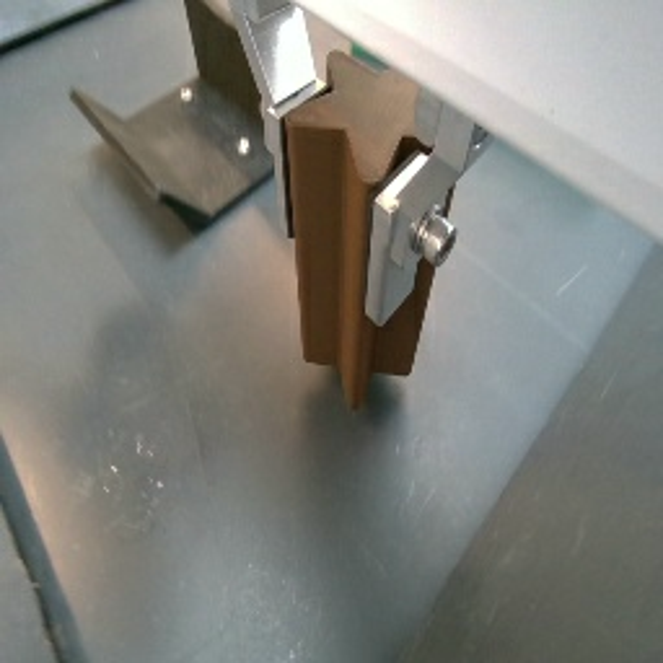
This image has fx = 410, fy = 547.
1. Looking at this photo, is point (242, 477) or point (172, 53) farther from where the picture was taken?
point (172, 53)
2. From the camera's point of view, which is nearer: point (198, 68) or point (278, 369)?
point (278, 369)
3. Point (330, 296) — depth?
around 160 mm
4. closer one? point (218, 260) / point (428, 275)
point (428, 275)
